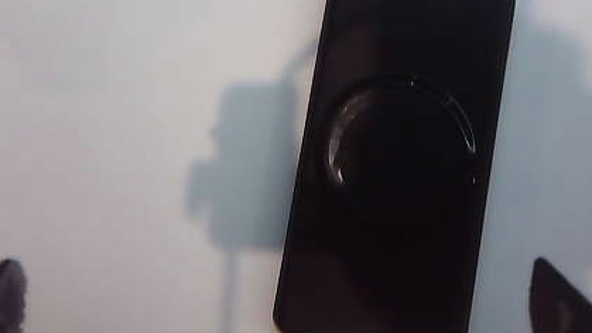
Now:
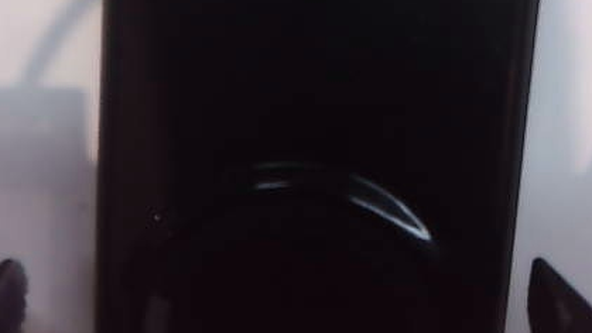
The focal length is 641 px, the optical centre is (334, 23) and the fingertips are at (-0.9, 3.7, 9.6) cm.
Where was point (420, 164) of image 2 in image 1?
[459, 75]
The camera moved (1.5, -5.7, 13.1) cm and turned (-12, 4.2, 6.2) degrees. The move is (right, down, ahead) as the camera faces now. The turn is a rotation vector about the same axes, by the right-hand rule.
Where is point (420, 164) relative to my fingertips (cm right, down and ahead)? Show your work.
Match in image 1: (459, 75)
Lens distortion: small
With the camera's turn undone = (459, 75) rotated by (12, -4.2, -6.2) degrees = (409, -71)
Parallax in y = -71 − 164 = -235 px
Pixels from centre = -71 − 23 = -94 px
Depth = (focal length × move down − pixels from centre × move ahead) / parallax = (641 × (-5.7) − (-94) × 13.1) / (-235) = (-3653.7 − (-1231.4)) / (-235) = -2422.3 / (-235) = 10.3 cm
Right of the camera = (x − centre x) × depth / focal length = (420 − 334) × 10.3 / 641 = 1.4 cm
Down from the camera = (y − centre y) × depth / focal length = (164 − 23) × 10.3 / 641 = 2.3 cm
Offset = (right, down, depth) − fingertips = (1.4, 2.3, 10.3) − (-0.9, 3.7, 9.6) = (2.3, -1.4, 0.7) cm
Between the fingers? maybe
